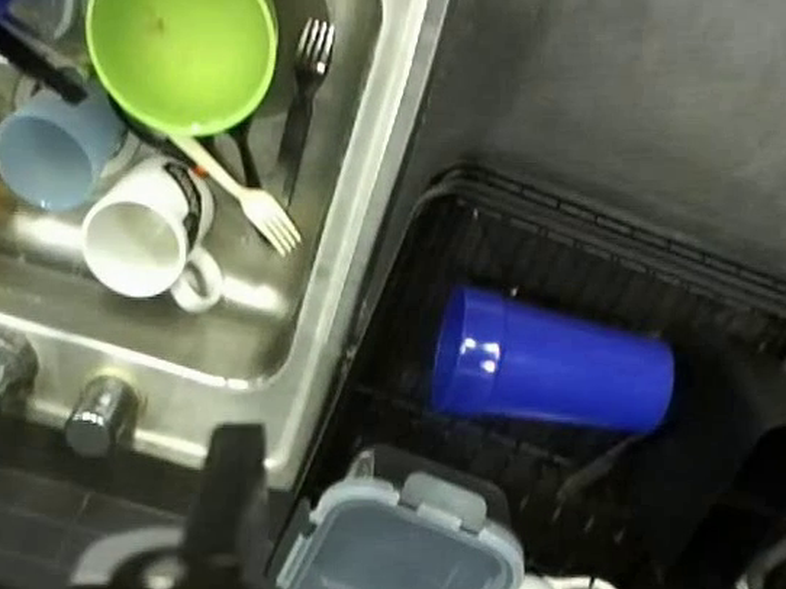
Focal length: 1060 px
Prompt: Which way should I push the white mug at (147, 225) to get it closer to the dark blue cup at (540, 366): right or left, from the camera's view?
Response: Right

Prompt: If the white mug were shoved sideways into the dark blue cup, which side of the white mug would take the hit, right or left, as the camera sees it?
Response: Right

